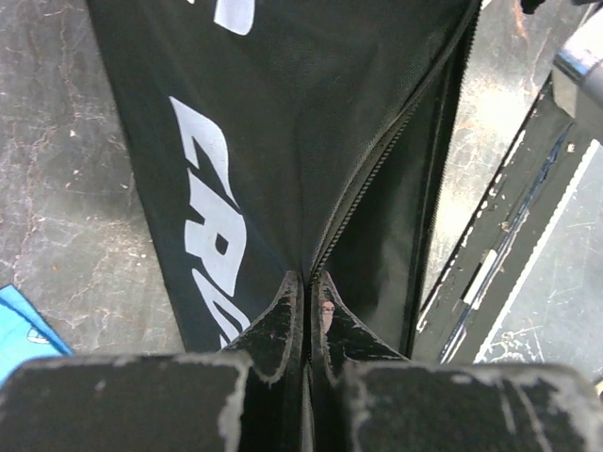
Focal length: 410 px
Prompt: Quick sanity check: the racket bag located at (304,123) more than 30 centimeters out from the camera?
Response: no

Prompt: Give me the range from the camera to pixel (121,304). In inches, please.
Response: I'd say 12.7 inches.

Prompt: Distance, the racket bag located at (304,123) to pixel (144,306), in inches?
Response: It's about 9.9 inches.

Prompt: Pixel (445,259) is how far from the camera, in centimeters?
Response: It's about 44.9 centimeters away.

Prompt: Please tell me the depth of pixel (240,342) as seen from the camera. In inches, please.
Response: 3.3 inches from the camera.

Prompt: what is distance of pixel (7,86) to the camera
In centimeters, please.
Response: Pixel (7,86) sits about 26.4 centimeters away.

